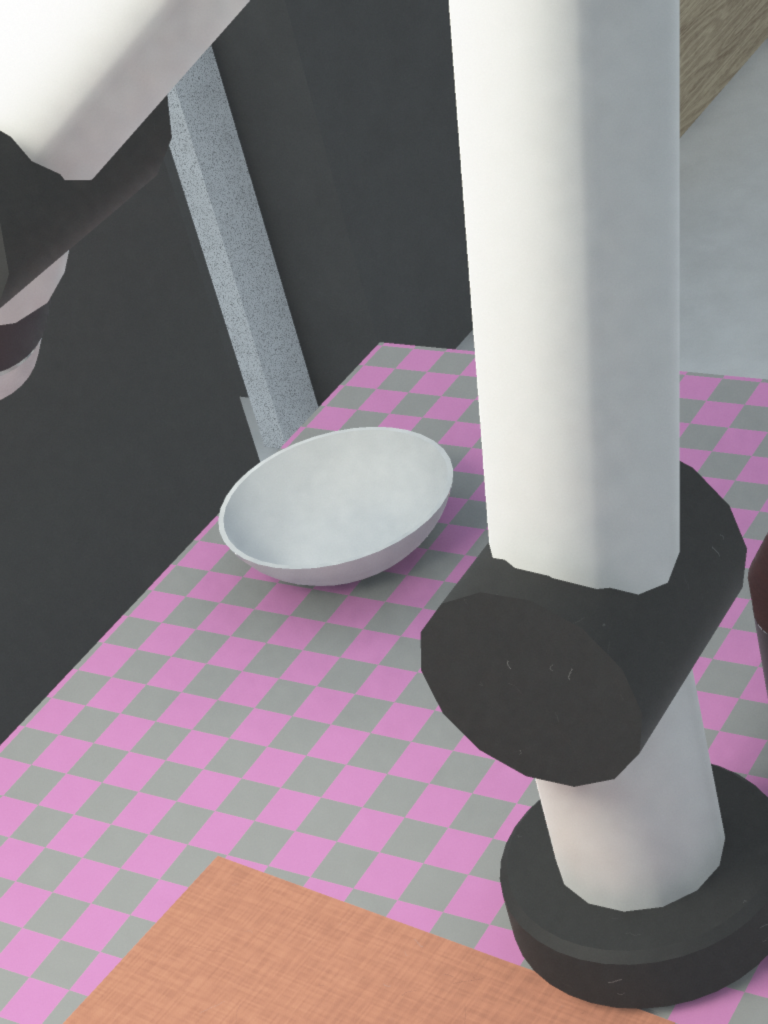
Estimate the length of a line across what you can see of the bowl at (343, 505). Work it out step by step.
Real span ≈ 13.5 cm
Endpoints: (223, 540), (452, 475)
Span in pixels = √((452 − 223)² + (540 − 475)²) = 238 px
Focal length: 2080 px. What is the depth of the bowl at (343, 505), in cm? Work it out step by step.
Distance from the camera = focal length × real span / span in pixels = 2080 × 13.5 / 238 = 118.0 cm
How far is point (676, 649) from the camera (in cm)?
79.4
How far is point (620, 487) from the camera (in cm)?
75.0
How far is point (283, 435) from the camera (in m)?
2.489
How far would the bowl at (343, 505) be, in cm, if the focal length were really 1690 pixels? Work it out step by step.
Distance from the camera = focal length × real span / span in pixels = 1690 × 13.5 / 238 = 95.9 cm
